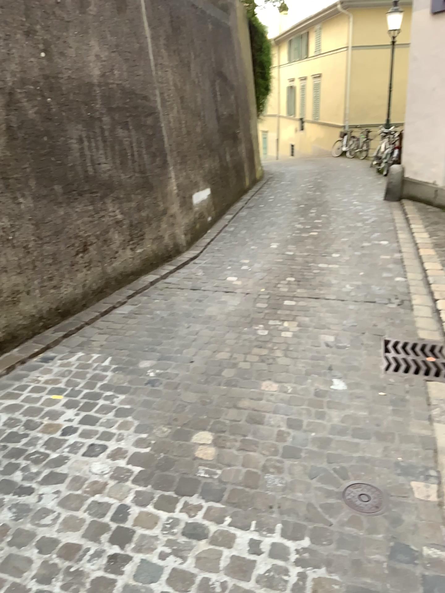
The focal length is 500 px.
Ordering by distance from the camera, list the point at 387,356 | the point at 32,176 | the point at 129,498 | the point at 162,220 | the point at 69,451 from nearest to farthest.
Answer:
the point at 129,498 < the point at 69,451 < the point at 387,356 < the point at 32,176 < the point at 162,220

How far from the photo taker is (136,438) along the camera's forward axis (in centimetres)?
233

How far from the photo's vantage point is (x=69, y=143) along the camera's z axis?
3635 mm

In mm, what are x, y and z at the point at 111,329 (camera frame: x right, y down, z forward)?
(-800, 244, 3547)

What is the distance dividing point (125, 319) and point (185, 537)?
2120 millimetres

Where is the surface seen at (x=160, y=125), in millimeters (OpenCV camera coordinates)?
(-629, -1682, 4926)

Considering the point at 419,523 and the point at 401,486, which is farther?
the point at 401,486

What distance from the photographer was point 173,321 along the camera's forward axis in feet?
12.0

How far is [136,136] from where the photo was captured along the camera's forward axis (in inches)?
177

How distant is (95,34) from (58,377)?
2.72m

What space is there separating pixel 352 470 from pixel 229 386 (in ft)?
2.83

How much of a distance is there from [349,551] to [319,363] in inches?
53.7

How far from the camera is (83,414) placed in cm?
251

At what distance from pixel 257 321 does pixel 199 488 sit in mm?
1726

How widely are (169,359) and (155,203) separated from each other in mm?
2193

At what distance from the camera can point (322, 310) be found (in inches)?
149

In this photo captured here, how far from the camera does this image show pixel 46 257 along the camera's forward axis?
344 centimetres

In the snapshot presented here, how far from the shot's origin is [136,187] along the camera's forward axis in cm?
451

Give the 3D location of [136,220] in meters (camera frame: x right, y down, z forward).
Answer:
(-0.79, -0.68, 4.53)

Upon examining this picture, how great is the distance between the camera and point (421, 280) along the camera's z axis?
4406mm

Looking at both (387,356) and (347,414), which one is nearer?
(347,414)

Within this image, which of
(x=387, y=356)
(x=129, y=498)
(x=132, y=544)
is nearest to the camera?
(x=132, y=544)

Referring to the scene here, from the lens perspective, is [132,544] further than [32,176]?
No
